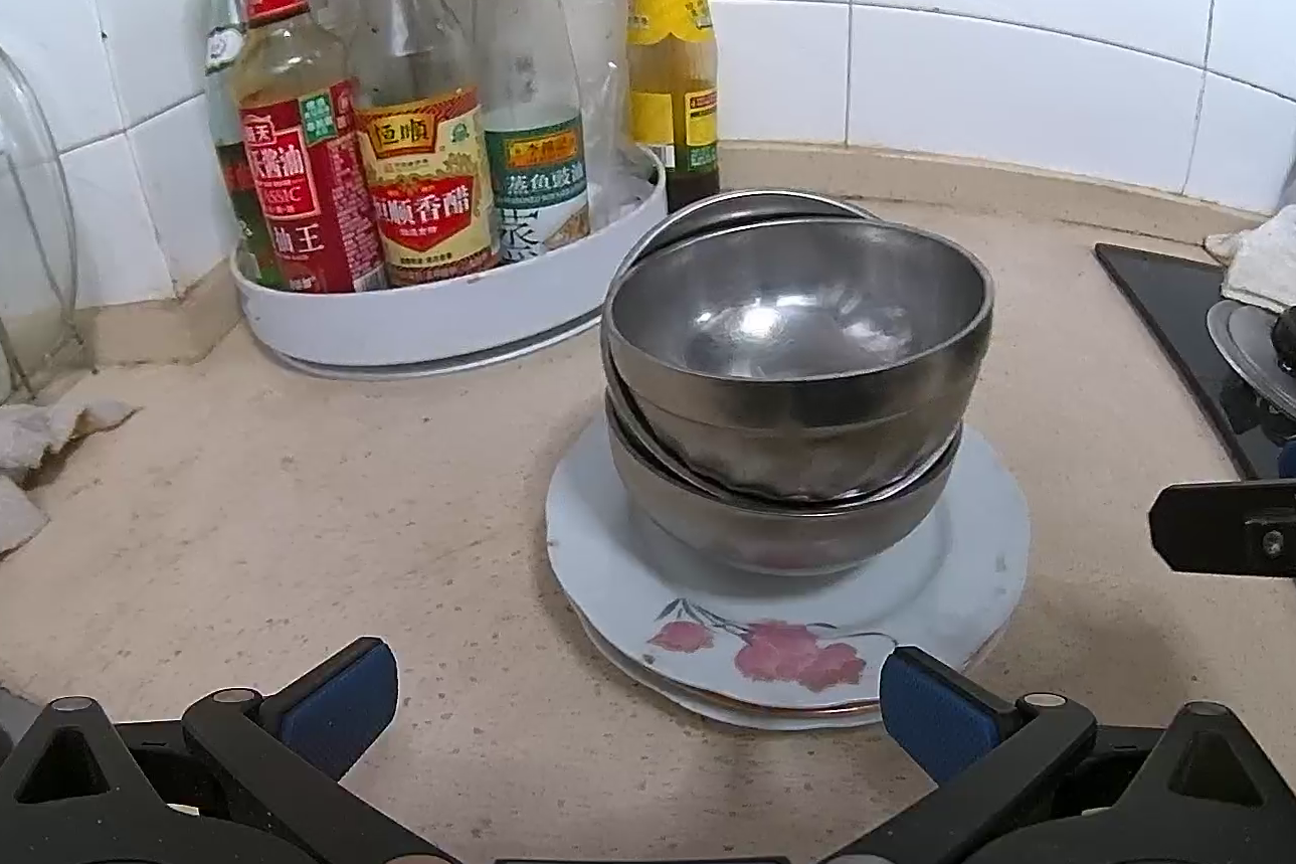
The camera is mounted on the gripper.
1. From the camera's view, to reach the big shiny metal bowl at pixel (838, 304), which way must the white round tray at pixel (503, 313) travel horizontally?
Right
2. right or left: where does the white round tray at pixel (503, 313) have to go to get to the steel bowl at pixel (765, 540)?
Right
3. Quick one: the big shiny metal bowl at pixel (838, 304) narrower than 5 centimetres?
No
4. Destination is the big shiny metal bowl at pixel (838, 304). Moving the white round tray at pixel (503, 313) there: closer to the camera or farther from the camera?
Closer
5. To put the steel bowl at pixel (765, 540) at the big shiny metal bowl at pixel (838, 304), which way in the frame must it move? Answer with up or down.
Up
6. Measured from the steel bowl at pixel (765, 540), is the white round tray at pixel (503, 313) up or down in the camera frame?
Up
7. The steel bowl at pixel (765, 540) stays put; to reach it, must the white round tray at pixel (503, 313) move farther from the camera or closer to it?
Closer
